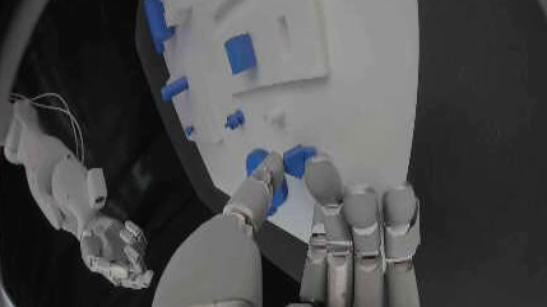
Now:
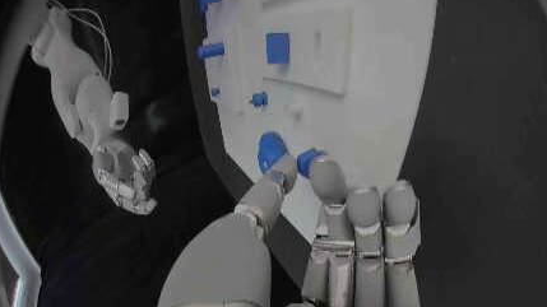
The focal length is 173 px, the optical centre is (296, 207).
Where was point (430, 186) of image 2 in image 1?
[447, 145]
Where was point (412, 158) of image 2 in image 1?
[421, 121]
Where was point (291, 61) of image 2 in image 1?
[258, 63]
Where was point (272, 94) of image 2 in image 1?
[247, 109]
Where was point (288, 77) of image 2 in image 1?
[260, 81]
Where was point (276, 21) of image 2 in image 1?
[232, 26]
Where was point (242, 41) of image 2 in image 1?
[204, 65]
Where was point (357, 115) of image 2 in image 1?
[348, 93]
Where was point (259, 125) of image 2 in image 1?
[241, 147]
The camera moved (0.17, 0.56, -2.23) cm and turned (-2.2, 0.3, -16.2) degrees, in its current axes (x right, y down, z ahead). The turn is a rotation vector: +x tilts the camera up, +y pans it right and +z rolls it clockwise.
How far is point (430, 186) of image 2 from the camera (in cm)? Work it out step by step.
Match in image 1: (447, 145)
Lens distortion: too large to triangulate
Estimated depth ~ 10.1 cm
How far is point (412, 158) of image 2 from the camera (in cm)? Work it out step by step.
Match in image 1: (421, 121)
Lens distortion: too large to triangulate
Estimated depth ~ 10.4 cm
